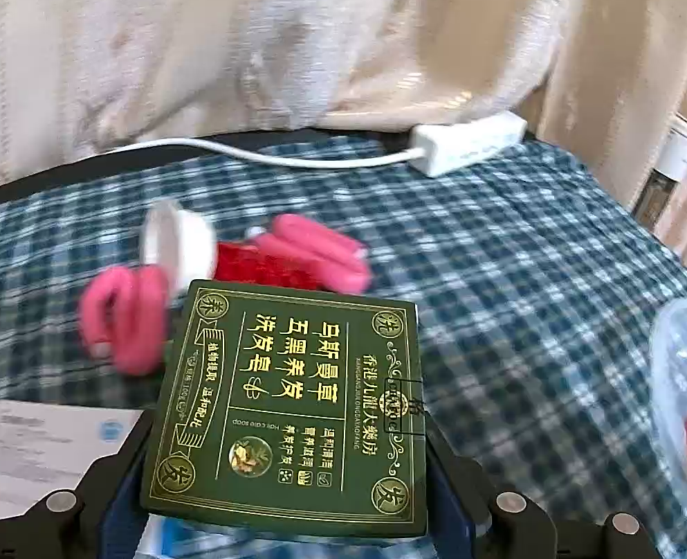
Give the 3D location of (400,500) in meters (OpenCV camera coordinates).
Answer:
(0.014, 0.048, 0.085)

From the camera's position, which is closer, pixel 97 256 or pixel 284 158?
pixel 97 256

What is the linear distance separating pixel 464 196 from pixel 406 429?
0.326m

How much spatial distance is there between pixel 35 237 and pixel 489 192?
1.346 feet

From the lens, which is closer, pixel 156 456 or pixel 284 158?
pixel 156 456

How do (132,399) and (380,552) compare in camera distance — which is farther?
(132,399)

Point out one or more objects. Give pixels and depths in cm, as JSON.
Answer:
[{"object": "power strip", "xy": [466, 143], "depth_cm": 40.9}, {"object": "white cap", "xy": [176, 240], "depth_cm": 22.2}, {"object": "checked tablecloth", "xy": [524, 285], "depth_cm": 30.4}, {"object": "white card", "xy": [41, 450], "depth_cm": 14.0}, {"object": "dark green box", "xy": [290, 402], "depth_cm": 9.7}]

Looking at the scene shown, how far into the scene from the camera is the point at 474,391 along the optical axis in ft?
0.756

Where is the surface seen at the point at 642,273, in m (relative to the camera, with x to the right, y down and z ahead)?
(0.294, -0.010, 0.342)

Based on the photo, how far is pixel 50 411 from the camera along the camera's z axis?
0.154 metres

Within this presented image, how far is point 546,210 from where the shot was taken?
394 mm

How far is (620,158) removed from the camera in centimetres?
52.4

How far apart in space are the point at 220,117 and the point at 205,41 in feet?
0.307

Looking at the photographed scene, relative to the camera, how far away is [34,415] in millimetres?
151

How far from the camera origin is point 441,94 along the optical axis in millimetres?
392

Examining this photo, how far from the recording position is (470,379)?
9.29 inches

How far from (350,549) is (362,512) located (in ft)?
0.336

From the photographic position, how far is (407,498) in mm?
86
